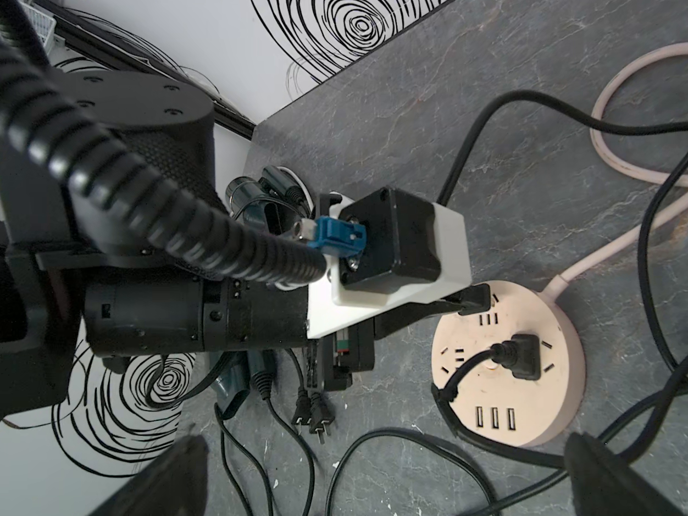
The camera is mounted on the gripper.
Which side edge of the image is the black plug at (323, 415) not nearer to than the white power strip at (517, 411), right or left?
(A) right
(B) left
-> A
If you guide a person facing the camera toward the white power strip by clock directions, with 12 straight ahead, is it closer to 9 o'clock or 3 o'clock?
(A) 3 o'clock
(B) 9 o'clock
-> B
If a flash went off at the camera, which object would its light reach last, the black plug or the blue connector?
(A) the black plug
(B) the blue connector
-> A
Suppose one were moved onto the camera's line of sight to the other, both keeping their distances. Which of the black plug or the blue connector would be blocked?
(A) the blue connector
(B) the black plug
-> B
